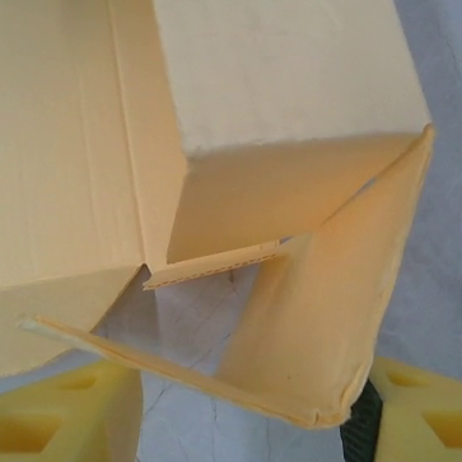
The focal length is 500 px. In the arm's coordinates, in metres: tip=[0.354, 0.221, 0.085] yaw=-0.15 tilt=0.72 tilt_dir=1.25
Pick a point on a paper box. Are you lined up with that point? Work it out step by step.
Paper box: pixel (51, 107)
Spot straight below the gripper: (211, 357)
Offset right in the image ≈ -0.056 m
Offset up in the image ≈ 0.085 m
Image right, in the arm's axes = (cos(yaw), sin(yaw)) = (cos(-0.15), sin(-0.15)) = (0.989, -0.149)
Image up, in the arm's axes = (-sin(yaw), cos(yaw)) = (0.149, 0.989)
Move = offset right * image right + offset up * image up = -0.056 * (0.989, -0.149) + 0.085 * (0.149, 0.989) = (-0.043, 0.092) m
Goal = tip + move = (0.354, 0.221) + (-0.043, 0.092) = (0.311, 0.313) m
Length of the move = sqrt((-0.043)^2 + 0.092^2) = 0.102 m
Lined up (within 0.02 m)? 0.102 >= 0.02, so no
